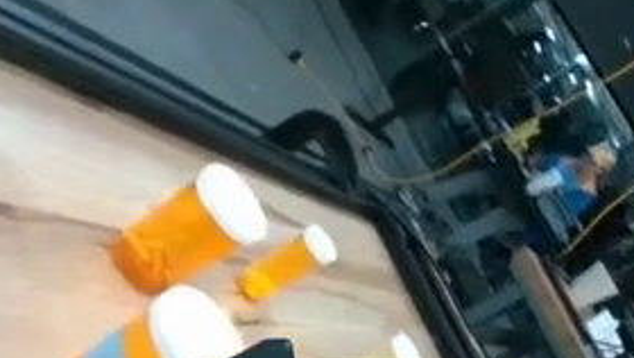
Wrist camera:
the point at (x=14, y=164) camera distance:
0.4 m
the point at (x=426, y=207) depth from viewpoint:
4.3 m
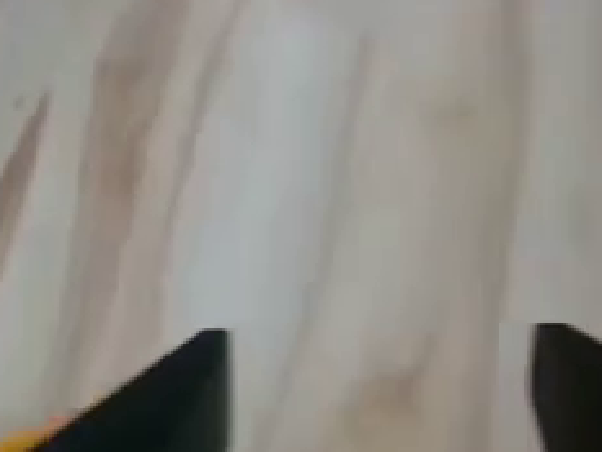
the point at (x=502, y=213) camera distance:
0.3 m
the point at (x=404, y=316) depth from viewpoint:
0.3 m
